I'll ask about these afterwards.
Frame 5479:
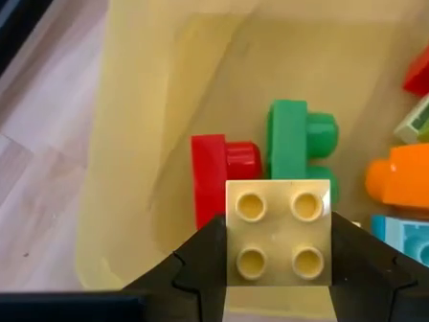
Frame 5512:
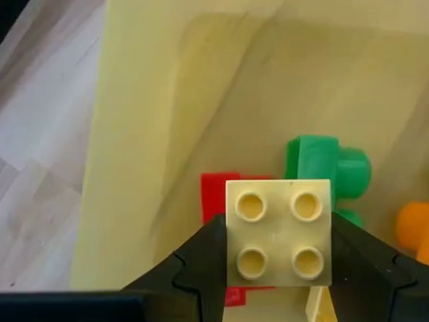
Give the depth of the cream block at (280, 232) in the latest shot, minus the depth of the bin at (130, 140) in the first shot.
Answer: -12.0 cm
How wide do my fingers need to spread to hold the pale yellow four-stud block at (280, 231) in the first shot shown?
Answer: approximately 3.1 cm
